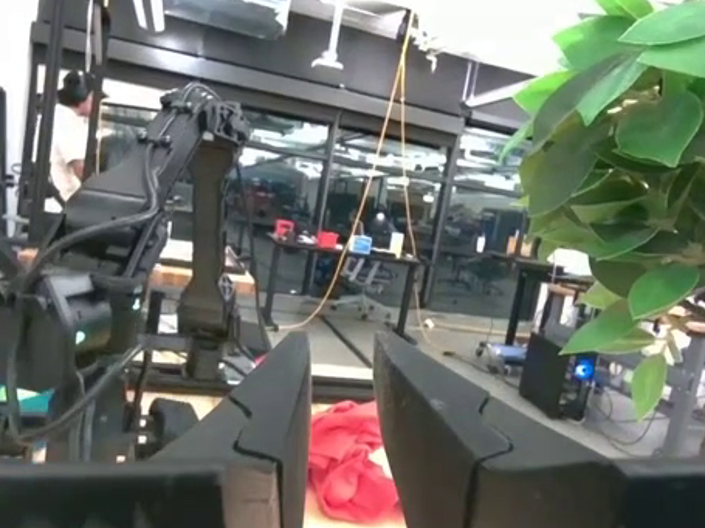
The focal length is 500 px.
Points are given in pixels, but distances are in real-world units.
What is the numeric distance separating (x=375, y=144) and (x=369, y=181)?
1.109 ft

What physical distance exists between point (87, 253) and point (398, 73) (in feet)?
15.054

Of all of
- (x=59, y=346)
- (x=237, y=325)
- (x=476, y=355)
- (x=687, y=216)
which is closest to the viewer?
(x=687, y=216)

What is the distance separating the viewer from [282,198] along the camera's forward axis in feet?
14.826

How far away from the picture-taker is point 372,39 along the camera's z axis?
445.0cm

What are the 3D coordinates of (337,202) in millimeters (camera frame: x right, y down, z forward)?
(-152, -566, 4639)

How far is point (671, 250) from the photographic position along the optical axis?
19.9 centimetres

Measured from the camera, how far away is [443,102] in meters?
4.714

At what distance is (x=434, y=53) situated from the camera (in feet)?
15.076

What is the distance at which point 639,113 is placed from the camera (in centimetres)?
18.6

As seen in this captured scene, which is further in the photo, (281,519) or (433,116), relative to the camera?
(433,116)

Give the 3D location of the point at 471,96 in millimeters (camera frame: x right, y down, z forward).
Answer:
(1080, -1533, 4744)

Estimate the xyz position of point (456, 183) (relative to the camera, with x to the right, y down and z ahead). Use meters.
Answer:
(0.964, -0.760, 4.877)

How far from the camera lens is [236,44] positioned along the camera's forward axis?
4171mm

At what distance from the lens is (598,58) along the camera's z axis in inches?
7.80

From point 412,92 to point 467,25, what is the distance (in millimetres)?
718

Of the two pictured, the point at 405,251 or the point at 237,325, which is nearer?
the point at 237,325

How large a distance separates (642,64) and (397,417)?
142 millimetres

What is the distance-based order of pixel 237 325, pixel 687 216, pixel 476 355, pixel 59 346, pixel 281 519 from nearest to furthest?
pixel 281 519, pixel 687 216, pixel 59 346, pixel 237 325, pixel 476 355

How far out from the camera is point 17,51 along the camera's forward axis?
340.4 cm

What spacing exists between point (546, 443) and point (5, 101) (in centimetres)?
423.3

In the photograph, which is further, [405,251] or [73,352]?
[405,251]

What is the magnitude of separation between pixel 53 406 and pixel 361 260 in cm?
449.4
